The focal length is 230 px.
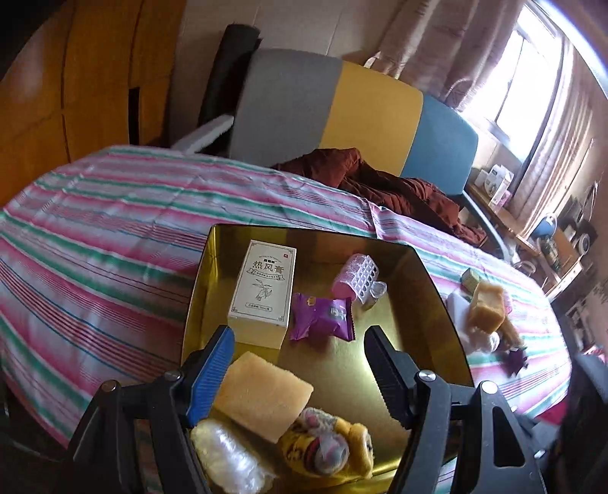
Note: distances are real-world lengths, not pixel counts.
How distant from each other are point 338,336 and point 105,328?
250 mm

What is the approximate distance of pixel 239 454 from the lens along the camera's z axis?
4.80 inches

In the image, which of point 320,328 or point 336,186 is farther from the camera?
point 336,186

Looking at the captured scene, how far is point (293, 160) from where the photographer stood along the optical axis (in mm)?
573

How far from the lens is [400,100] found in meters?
0.719

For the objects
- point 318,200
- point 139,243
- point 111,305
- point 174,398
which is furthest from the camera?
point 318,200

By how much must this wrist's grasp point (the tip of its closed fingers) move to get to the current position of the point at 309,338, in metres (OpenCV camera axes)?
(0.012, 0.042, 0.107)

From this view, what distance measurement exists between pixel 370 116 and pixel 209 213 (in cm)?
79.8

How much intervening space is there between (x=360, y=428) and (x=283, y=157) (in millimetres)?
956

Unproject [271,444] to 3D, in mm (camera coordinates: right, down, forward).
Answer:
(-23, 150, 154)

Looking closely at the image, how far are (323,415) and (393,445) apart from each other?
0.344ft

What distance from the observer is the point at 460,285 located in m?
0.375

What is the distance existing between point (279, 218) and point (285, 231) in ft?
0.324

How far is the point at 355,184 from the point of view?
1.848ft

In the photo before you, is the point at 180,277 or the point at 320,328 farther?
the point at 180,277

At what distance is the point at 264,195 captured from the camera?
396 millimetres

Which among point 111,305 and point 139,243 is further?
point 139,243

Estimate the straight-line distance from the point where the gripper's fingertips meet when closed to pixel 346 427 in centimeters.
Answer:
8.5

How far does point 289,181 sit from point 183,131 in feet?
3.465

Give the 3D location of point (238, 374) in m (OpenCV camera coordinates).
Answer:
(-0.045, 0.083, 0.159)

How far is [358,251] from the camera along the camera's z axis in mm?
301

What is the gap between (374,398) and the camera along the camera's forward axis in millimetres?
204

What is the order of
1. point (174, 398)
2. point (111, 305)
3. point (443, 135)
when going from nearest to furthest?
1. point (174, 398)
2. point (111, 305)
3. point (443, 135)

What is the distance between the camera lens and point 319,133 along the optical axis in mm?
828

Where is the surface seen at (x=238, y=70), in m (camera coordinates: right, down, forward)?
(-0.259, -0.840, 0.718)

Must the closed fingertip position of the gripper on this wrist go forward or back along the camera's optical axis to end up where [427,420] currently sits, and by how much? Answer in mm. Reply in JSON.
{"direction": "back", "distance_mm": 81}

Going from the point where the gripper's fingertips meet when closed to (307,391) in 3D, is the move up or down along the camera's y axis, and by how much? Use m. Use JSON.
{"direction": "down", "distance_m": 0.061}
